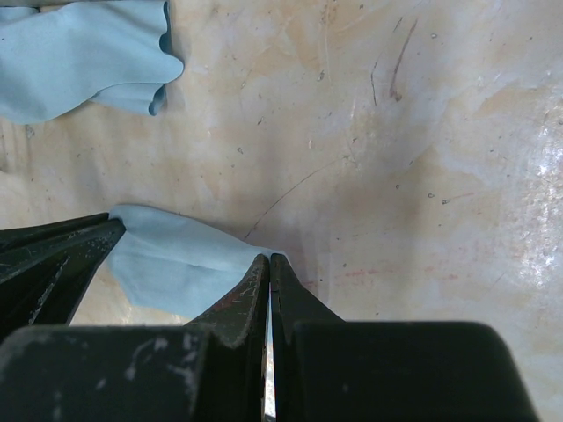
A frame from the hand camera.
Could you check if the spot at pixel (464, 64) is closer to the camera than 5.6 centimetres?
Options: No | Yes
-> No
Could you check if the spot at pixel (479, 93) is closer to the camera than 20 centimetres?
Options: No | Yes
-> Yes
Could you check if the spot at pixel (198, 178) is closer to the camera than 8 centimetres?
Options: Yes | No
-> No
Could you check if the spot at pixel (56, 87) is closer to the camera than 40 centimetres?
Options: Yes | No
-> Yes
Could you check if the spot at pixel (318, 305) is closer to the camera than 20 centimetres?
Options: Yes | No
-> Yes
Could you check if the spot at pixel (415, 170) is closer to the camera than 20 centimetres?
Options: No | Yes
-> Yes
